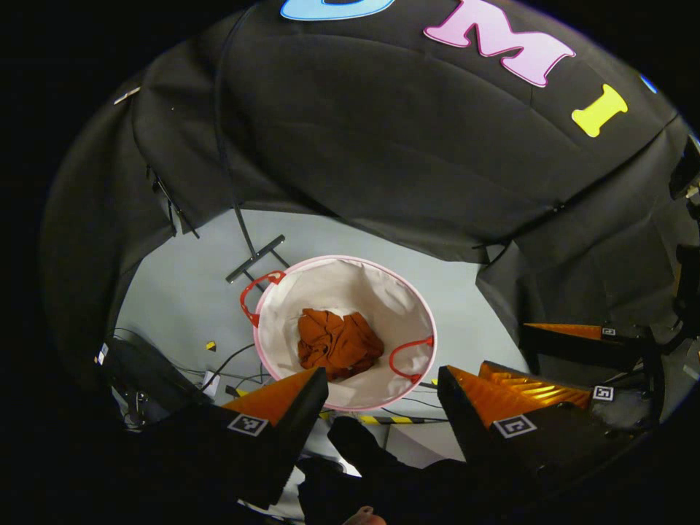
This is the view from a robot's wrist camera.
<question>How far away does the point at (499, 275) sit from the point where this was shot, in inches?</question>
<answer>31.6 in, roughly.</answer>
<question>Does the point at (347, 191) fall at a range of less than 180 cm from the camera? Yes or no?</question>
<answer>yes</answer>
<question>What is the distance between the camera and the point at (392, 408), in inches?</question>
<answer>It's roughly 24.3 in from the lens.</answer>
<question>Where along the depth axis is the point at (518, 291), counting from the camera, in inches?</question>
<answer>29.0 in from the camera.</answer>
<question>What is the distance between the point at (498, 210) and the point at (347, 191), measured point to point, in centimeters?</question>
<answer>Around 52.8 cm, point to point.</answer>
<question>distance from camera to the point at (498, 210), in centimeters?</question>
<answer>It's about 65.0 cm away.</answer>
